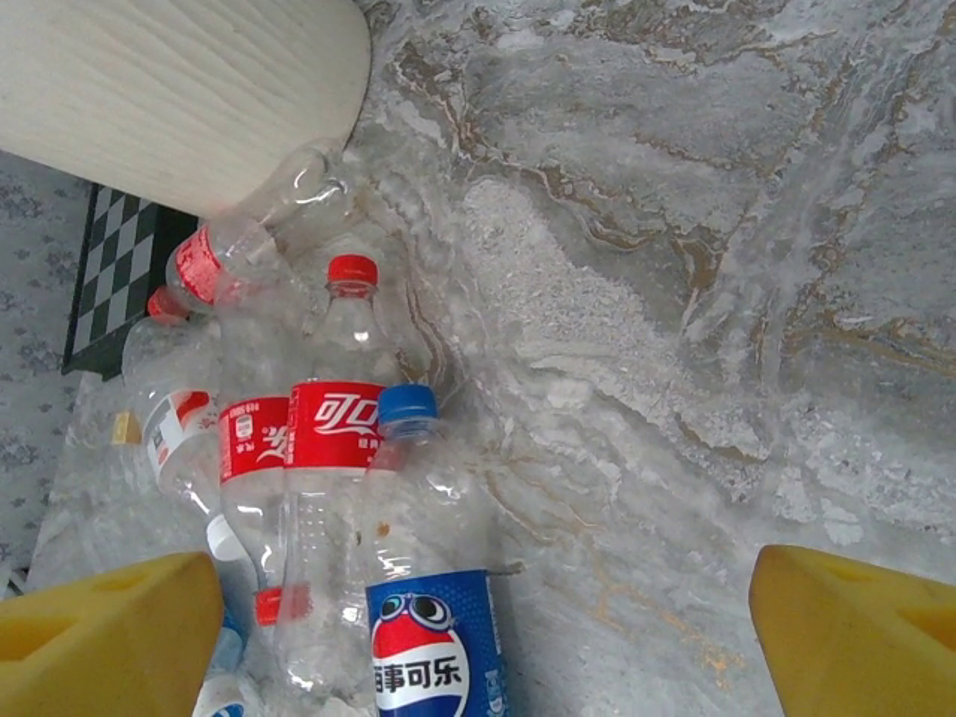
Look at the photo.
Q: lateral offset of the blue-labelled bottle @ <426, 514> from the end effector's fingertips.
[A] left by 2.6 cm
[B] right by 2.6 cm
A
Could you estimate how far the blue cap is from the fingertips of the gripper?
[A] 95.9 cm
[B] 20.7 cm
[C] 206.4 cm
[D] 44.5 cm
B
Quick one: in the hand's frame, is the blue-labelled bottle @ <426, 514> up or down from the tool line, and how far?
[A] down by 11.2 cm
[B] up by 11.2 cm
A
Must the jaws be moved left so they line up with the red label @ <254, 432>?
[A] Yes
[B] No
A
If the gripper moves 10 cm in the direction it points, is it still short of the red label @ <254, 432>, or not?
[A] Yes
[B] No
A
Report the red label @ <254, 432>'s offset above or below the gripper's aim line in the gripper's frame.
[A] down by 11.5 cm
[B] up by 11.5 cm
A
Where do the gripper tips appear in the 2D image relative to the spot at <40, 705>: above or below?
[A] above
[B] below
A
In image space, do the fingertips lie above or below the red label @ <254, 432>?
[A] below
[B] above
A
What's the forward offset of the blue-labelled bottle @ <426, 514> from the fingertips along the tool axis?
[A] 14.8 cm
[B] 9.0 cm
A
